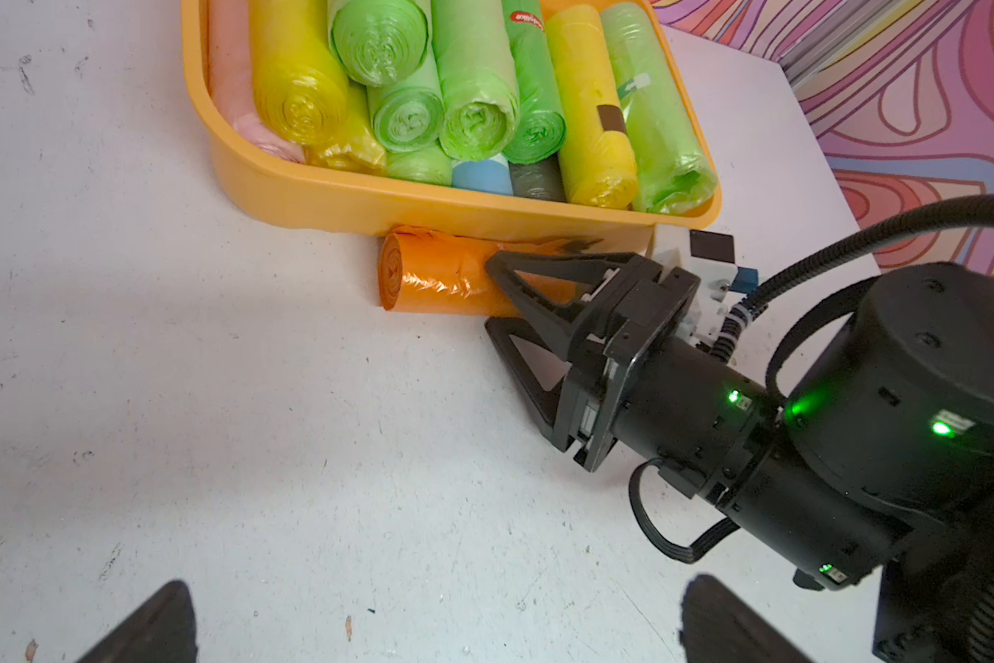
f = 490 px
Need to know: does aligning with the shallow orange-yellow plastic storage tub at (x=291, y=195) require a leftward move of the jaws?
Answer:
Yes
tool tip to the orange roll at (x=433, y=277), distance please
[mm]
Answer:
194 millimeters
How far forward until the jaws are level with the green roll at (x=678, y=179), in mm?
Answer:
258 millimeters
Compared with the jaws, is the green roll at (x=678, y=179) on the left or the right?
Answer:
Right
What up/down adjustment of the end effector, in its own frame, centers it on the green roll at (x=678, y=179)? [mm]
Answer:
26 millimeters up
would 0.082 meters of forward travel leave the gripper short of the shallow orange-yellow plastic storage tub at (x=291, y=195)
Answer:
Yes
